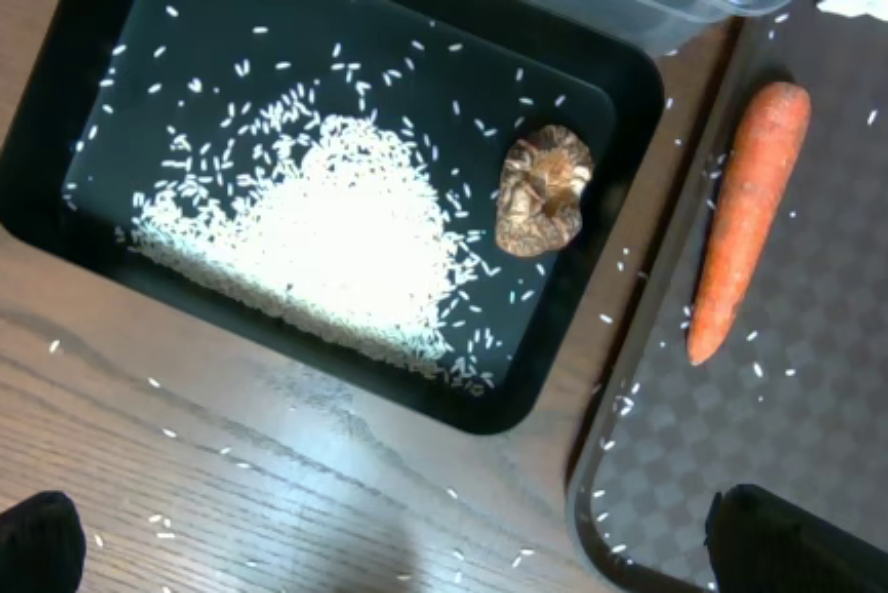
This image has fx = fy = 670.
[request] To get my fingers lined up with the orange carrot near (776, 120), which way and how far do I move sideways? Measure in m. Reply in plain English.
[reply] Lining my fingers up with the orange carrot near (776, 120) takes a sideways move of 0.173 metres to the right.
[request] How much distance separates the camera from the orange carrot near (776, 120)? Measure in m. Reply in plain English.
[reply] Seen from the camera, the orange carrot near (776, 120) lies at a depth of 0.301 metres.
